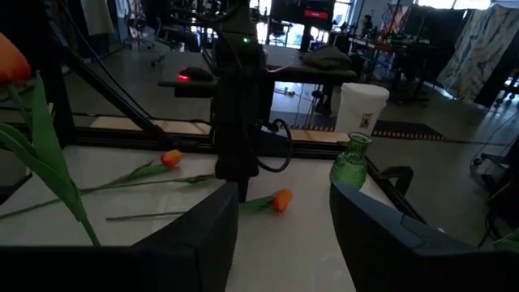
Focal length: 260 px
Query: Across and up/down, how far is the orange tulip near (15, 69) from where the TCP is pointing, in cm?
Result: Left: 18 centimeters, then up: 4 centimeters
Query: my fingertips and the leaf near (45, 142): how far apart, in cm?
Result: Approximately 18 centimeters
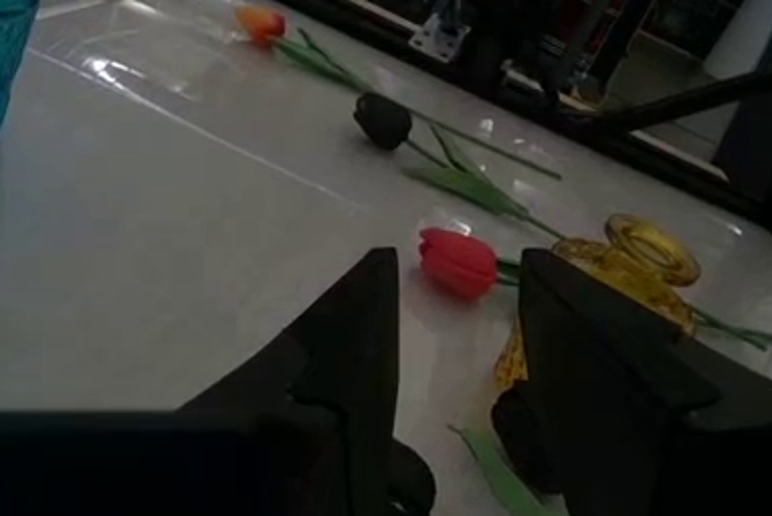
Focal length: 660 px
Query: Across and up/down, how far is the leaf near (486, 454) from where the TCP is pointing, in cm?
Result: Right: 3 centimeters, then down: 15 centimeters
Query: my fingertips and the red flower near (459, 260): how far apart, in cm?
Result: Approximately 26 centimeters
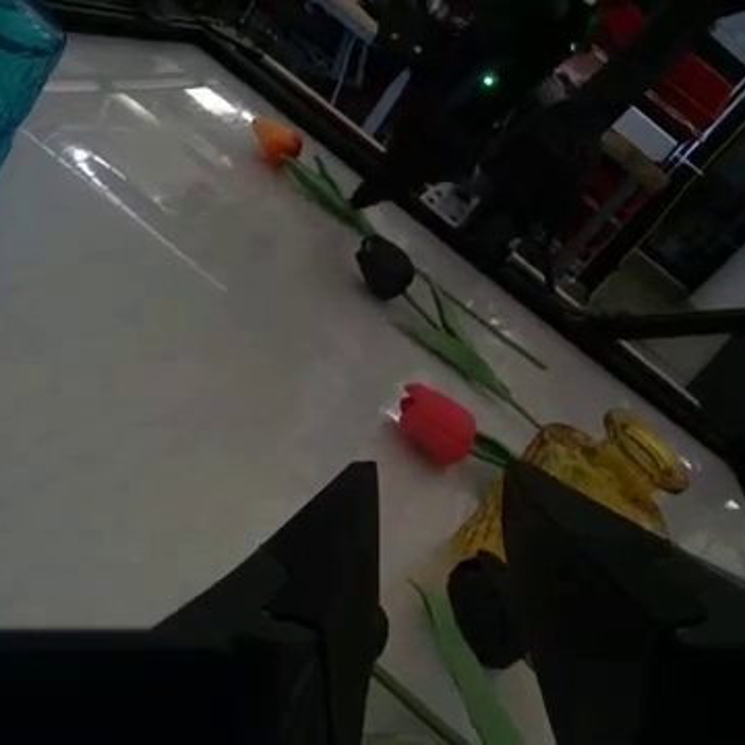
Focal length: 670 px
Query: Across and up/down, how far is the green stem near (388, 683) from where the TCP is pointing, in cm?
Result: Left: 1 centimeter, then down: 13 centimeters
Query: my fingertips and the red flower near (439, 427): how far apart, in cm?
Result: Approximately 26 centimeters
